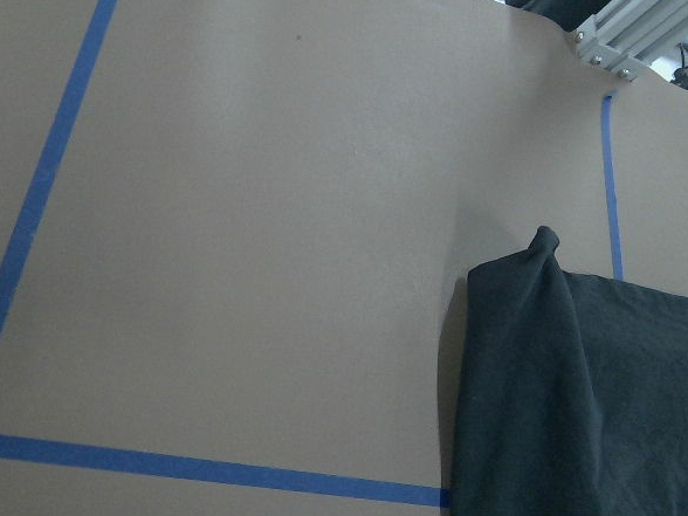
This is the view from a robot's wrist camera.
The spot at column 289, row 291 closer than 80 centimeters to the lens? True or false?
true
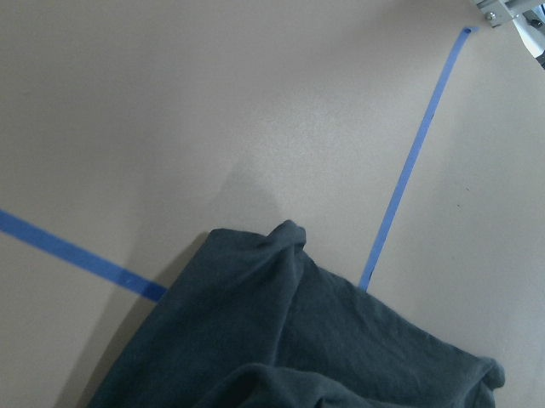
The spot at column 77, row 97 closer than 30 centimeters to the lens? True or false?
true
